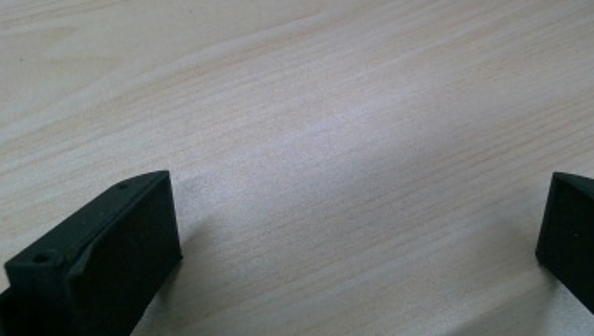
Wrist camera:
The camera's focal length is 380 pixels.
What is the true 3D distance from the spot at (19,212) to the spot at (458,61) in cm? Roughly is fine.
18 centimetres.
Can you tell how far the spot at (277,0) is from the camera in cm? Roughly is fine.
18 centimetres.
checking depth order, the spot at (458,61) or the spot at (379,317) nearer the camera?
The spot at (379,317).
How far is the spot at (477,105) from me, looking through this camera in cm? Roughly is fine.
15 centimetres.
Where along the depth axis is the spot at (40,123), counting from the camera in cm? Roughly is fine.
16 centimetres.
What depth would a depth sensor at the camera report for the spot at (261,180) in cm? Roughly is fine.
14 centimetres.
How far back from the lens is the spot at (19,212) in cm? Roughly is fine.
14 centimetres.
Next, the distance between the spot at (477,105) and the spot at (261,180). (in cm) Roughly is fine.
9 centimetres.
